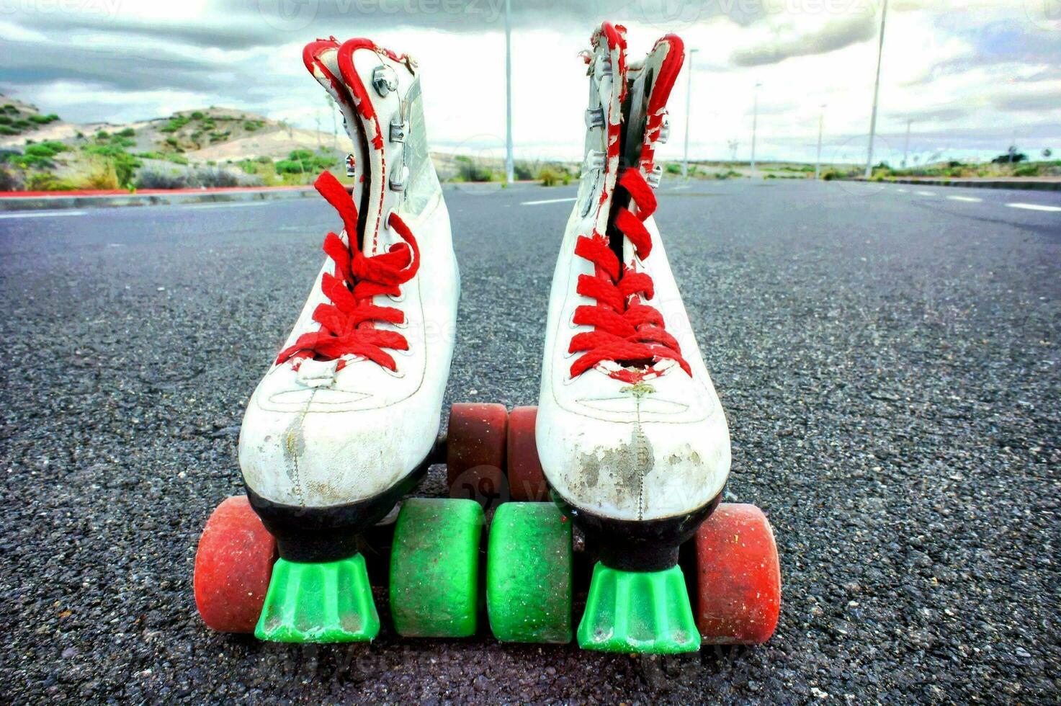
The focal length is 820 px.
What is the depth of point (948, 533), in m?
0.419
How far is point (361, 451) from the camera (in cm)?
32.8
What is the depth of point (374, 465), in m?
0.331
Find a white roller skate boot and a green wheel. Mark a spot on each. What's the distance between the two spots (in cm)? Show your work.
White roller skate boot: pixel (629, 372), depth ≈ 35.3 cm
Green wheel: pixel (529, 573), depth ≈ 34.5 cm
Offset in the image plane ≈ 9.5 cm
Depth offset = 35.3 − 34.5 = 0.8 cm
Total distance = √(offset in the image plane² + depth offset²) = √(9.5² + 0.8²) = 9.5 cm
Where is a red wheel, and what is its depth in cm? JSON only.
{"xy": [736, 576], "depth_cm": 33.9}
